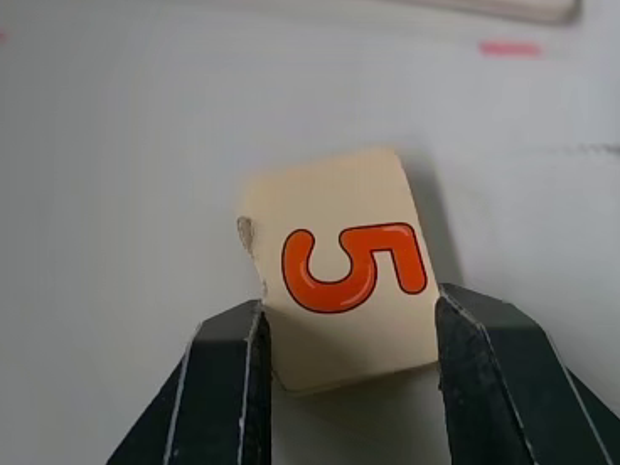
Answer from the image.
<question>Checking: how far is the small square pale-wood tile located at (337, 270) from my camera right now? (in inches)</question>
<answer>Approx. 4.0 inches</answer>
<question>Depth reading at point (538, 5)? (in inches)</question>
<answer>Approx. 5.0 inches</answer>
<question>Is point (455, 371) set back farther from the camera than point (211, 211)? True or false?</question>
<answer>False</answer>
<question>Could you tell me how far apart point (149, 241) and the small square pale-wood tile located at (337, 270) really are? (in inches)</question>
<answer>Approx. 1.3 inches</answer>
<question>Say whether point (206, 277) is located less than 3 inches from the camera that shot this. True or false?</question>
<answer>False</answer>
<question>Give the depth of point (418, 304) relative to the camera. (in inches)</question>
<answer>Approx. 3.9 inches</answer>
<question>How far off is point (149, 241) from whoever took this picture? (in inches)</question>
<answer>Approx. 4.3 inches</answer>
<question>How far does the camera sit from point (314, 272)? (in inches)</question>
<answer>Approx. 4.0 inches</answer>
